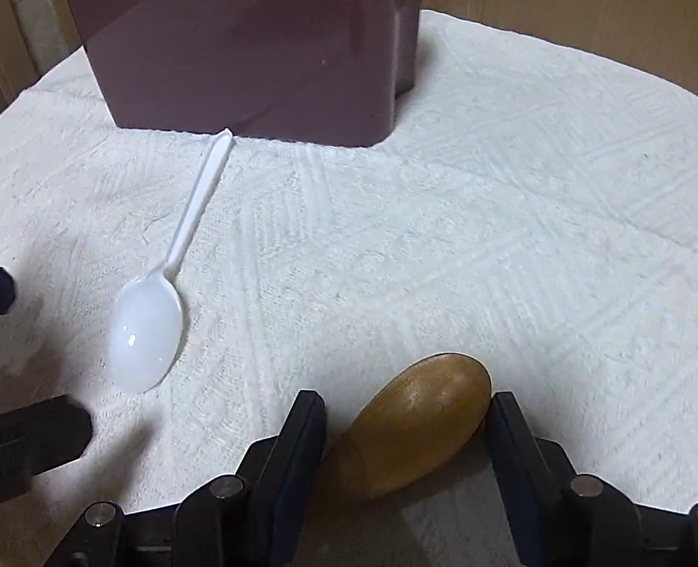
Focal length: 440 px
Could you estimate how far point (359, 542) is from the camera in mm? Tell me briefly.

The depth of point (359, 542) is 103 mm.

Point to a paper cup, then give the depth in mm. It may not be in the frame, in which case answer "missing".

missing

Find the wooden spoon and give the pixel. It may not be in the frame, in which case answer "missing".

(414, 424)

